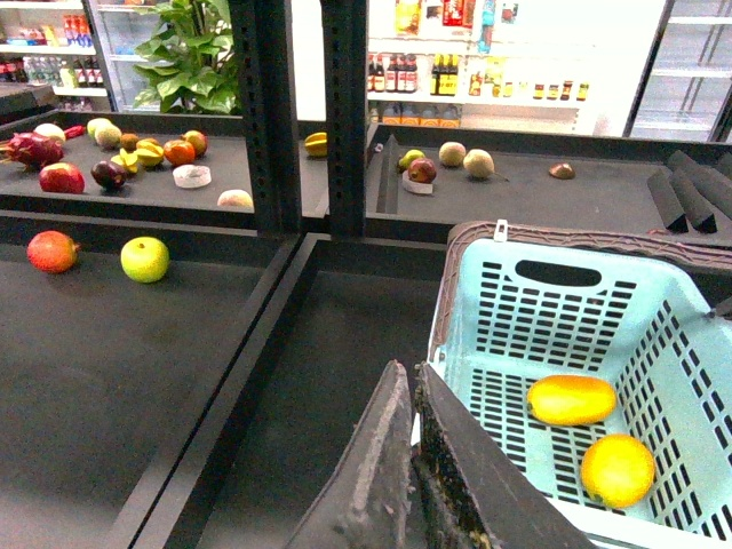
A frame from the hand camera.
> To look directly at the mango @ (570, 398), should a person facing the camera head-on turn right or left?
left
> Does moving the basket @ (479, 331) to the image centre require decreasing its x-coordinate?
yes
